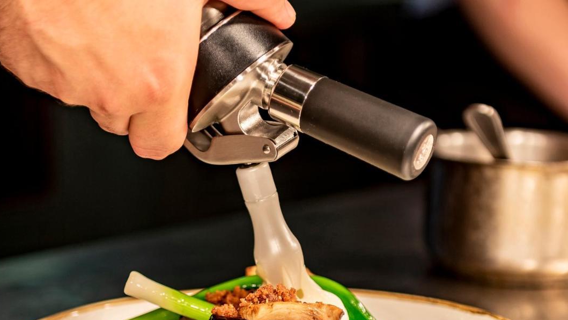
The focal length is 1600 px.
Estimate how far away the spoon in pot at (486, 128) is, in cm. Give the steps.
Opposite edges: (467, 106), (510, 157)
Real span ≈ 4.8 cm
Span in pixels = √((510 − 467)² + (157 − 106)²) = 67 px
Distance = focal length × real span ÷ span in pixels = 1600 × 4.8 ÷ 67 = 114.6 cm
